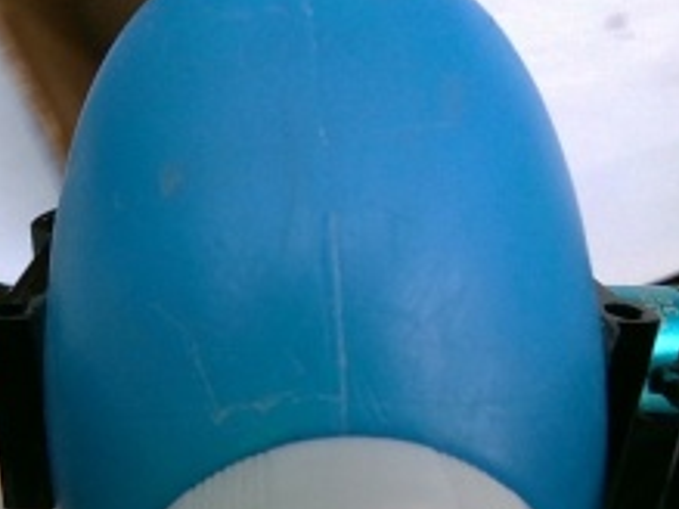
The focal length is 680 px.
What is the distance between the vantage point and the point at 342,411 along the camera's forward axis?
65mm

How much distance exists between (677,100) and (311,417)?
439 millimetres

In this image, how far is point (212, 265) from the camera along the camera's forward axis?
0.222 feet

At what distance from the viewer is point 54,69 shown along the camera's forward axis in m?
0.280

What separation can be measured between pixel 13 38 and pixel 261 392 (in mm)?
230

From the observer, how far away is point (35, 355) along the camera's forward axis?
7.9 cm

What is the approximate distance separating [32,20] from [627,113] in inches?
13.60

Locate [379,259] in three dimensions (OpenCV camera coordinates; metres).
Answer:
(0.004, 0.000, 0.069)

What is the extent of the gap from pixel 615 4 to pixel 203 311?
0.420 m

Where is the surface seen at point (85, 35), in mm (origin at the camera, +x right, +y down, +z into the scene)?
(-148, -128, 372)

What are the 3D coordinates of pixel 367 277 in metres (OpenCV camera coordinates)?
(0.002, 0.002, 0.068)

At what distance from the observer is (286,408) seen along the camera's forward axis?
6.5 cm

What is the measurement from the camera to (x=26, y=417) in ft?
0.265

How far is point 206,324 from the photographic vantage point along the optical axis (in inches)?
2.62

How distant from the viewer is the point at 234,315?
2.62 inches

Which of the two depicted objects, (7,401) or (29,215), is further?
(29,215)

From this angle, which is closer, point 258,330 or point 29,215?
point 258,330

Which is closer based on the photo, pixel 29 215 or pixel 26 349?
pixel 26 349

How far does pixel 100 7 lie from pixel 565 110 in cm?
28.6

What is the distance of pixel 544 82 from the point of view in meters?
0.425
